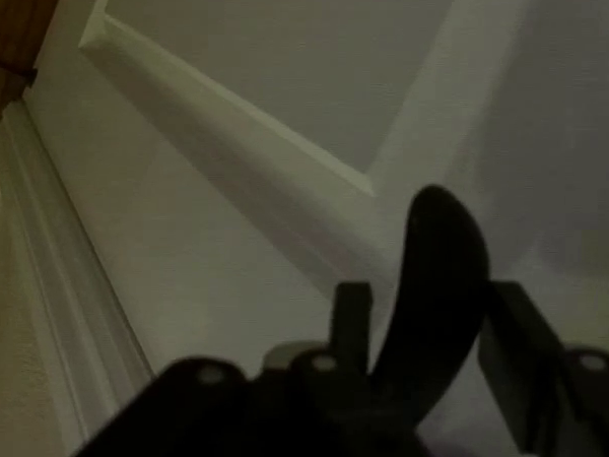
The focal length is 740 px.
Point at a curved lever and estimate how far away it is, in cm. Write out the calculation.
Pixel: (436, 280)
Endpoints: (396, 299), (483, 320)
Size in the image = sqrt((483 - 396)^2 + (320 - 299)^2) = 89 px
Actual size: about 2.0 cm
Distance from the camera = focal length * actual size / size in the image = 740 * 2.0 / 89 = 16.6 cm
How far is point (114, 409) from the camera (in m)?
0.408
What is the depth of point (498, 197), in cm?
23.8
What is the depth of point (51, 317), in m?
0.534
